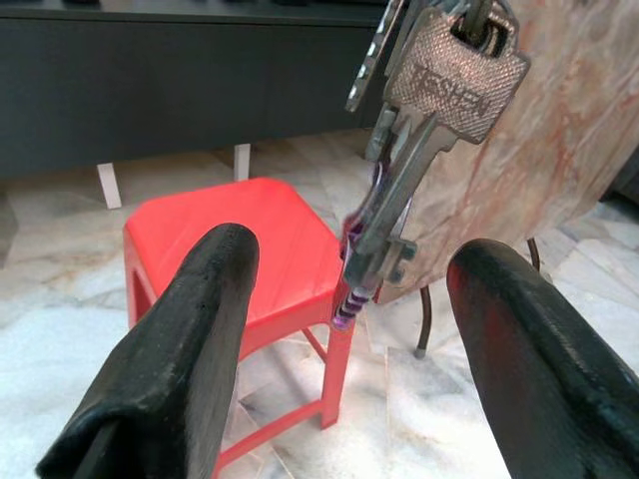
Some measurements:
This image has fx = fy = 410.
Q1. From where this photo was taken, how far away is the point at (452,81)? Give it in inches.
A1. The camera is 4.5 inches from the point at (452,81).

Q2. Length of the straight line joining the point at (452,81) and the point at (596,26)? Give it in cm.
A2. The distance is about 68.8 centimetres.

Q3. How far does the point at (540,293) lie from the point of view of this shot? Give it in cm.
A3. The depth is 7.4 centimetres.

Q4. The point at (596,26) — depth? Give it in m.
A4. It's roughly 0.614 metres from the lens.

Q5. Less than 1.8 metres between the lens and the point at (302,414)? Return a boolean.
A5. True

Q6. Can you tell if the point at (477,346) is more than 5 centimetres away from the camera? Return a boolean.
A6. True

